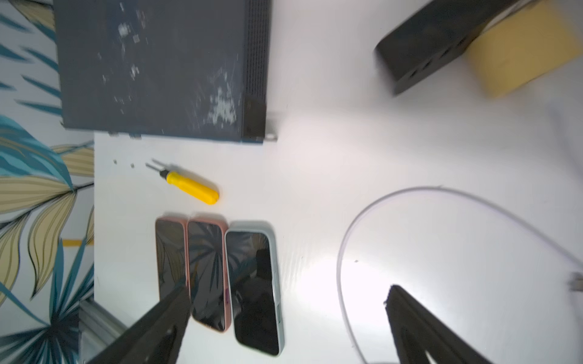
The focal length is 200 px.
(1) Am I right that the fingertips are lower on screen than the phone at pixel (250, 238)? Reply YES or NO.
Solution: YES.
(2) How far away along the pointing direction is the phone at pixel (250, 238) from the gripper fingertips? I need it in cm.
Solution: Approximately 14.0 cm.
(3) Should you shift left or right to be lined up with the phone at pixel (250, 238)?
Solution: That's left.
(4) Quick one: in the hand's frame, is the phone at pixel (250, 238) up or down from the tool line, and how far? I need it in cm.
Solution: Shift 9.2 cm down.
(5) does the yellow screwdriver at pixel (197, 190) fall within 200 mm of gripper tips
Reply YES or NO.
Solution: NO
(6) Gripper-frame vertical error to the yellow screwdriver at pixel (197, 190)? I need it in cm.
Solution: Shift 5.5 cm down.
